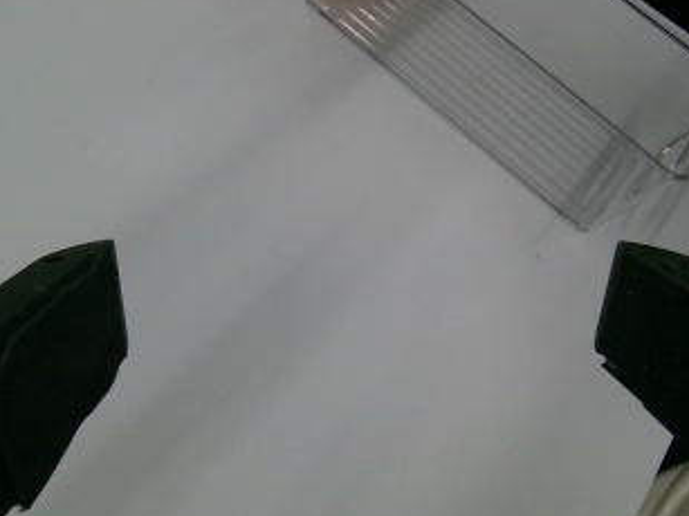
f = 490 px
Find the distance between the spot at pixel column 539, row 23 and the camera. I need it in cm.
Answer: 38.4
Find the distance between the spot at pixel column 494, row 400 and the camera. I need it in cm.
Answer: 26.6
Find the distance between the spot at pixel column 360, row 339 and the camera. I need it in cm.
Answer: 26.1
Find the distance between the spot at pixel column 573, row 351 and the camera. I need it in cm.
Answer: 28.9
